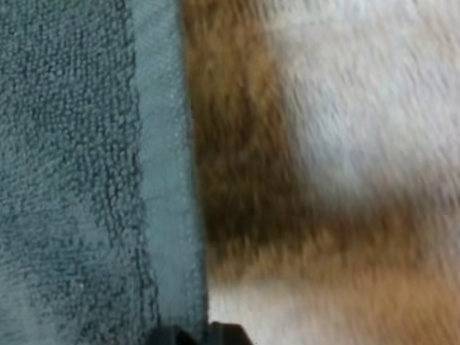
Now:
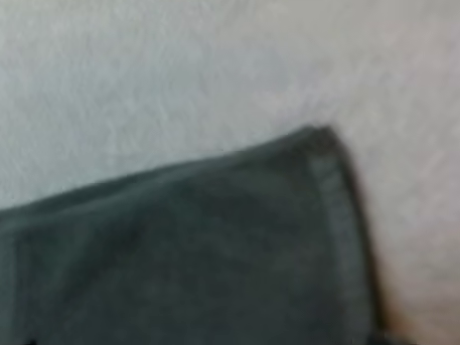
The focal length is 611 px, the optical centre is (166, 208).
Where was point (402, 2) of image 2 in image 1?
out of view
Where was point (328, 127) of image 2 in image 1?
out of view
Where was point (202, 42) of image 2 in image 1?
out of view
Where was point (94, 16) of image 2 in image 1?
out of view
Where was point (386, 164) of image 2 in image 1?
out of view
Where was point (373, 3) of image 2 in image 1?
out of view
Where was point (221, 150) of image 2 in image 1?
out of view
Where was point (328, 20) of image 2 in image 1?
out of view
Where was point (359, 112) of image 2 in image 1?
out of view
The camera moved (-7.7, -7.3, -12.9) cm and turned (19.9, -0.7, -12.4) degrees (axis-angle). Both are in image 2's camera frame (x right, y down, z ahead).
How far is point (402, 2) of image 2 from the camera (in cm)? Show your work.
Same point in image 1: out of view, so can't triangulate
Depth ≈ 35.2 cm
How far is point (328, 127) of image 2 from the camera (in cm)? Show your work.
Same point in image 1: out of view, so can't triangulate
Depth ≈ 35.1 cm
